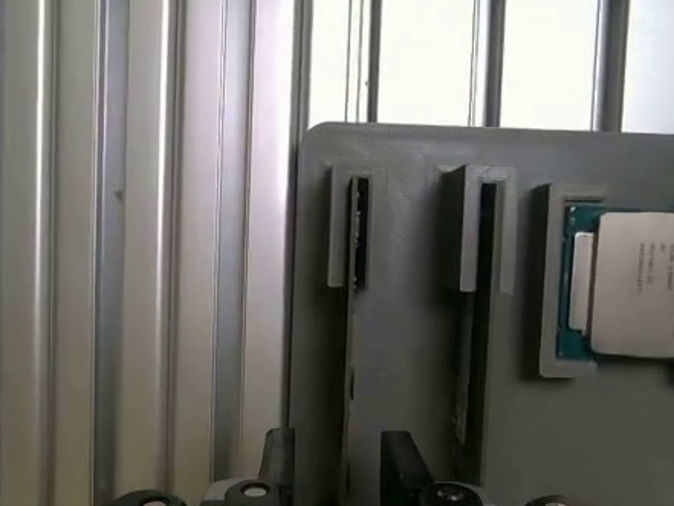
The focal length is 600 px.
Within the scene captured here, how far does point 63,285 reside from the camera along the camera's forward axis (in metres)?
0.192

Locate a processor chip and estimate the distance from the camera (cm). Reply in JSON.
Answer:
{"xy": [656, 282], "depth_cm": 18.1}

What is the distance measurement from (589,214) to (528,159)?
0.99 inches

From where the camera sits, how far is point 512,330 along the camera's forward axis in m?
0.193

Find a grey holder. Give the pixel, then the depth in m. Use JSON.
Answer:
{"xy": [411, 213], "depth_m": 0.191}

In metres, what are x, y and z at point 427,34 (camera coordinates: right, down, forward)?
(0.029, -0.070, 0.200)

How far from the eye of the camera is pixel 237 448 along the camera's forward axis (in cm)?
19.7

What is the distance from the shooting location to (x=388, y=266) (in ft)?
0.625

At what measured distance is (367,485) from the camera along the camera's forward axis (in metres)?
0.190

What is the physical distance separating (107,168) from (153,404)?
0.080 metres

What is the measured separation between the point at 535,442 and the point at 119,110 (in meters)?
0.172

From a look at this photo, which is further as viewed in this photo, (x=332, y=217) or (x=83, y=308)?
(x=83, y=308)

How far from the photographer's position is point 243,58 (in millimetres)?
199

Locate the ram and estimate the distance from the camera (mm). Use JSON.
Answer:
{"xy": [350, 350], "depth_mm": 172}

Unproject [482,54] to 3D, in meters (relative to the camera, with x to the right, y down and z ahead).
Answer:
(0.047, -0.065, 0.204)

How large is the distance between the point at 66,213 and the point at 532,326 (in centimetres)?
15.5

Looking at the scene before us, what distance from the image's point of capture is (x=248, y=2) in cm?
19.9

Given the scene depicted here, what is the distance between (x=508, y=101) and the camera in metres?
0.201
